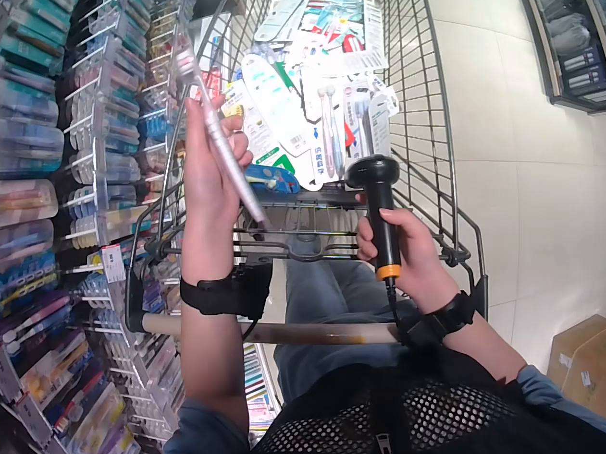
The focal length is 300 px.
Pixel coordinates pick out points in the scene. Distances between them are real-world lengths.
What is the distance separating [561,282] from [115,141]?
2.18 m

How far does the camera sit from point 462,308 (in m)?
0.29

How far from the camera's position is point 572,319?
1.29m

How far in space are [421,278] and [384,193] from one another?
4.15 inches

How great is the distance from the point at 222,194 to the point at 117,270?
0.34 metres

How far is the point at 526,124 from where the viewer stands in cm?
117.4

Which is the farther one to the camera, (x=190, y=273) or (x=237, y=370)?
(x=237, y=370)

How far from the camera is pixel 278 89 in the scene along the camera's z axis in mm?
536

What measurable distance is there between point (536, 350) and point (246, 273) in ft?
6.69

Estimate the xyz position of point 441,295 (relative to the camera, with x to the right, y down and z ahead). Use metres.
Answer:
(0.156, 0.078, 0.302)

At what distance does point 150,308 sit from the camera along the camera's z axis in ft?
2.11

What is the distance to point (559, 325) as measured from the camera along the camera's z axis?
4.276 ft

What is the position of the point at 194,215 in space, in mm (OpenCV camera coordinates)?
(-99, -11, 255)

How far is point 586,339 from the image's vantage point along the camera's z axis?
1.20 metres

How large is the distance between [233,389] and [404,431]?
0.20 m

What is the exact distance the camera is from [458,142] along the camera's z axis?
1.32 metres

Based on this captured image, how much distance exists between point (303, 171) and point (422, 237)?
33.4 cm

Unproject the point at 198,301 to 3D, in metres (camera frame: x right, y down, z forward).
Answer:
(-0.105, 0.071, 0.271)

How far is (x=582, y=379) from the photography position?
983 mm
